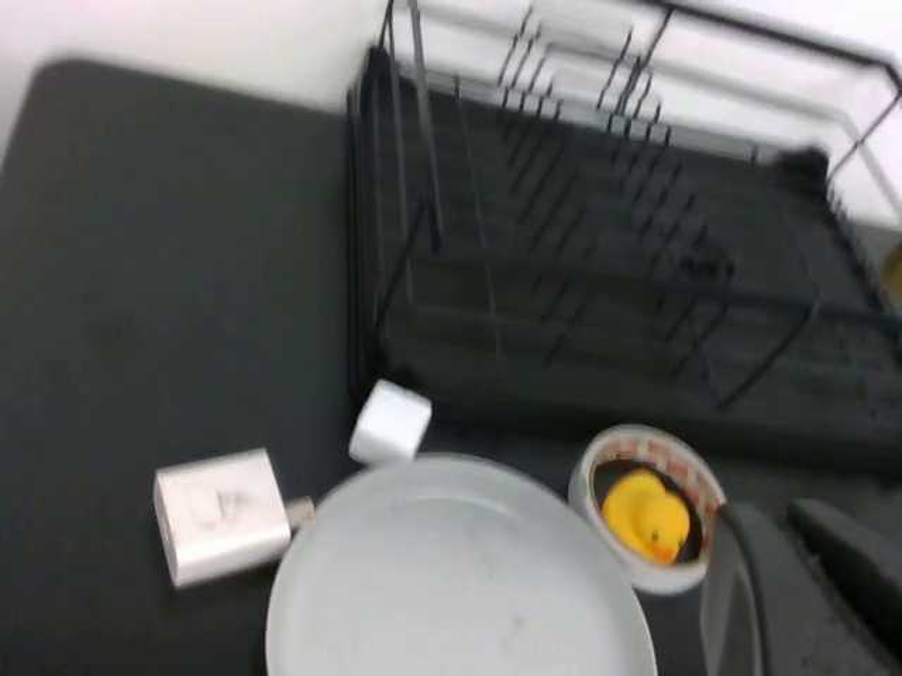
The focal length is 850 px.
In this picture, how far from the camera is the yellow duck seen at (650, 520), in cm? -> 47.5
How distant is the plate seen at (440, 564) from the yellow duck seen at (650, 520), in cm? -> 12.2
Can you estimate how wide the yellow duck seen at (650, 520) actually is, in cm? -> 5.1
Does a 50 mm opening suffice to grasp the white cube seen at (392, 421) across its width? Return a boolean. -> true
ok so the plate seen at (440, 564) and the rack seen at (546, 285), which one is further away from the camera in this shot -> rack
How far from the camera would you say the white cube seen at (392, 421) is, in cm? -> 45.7
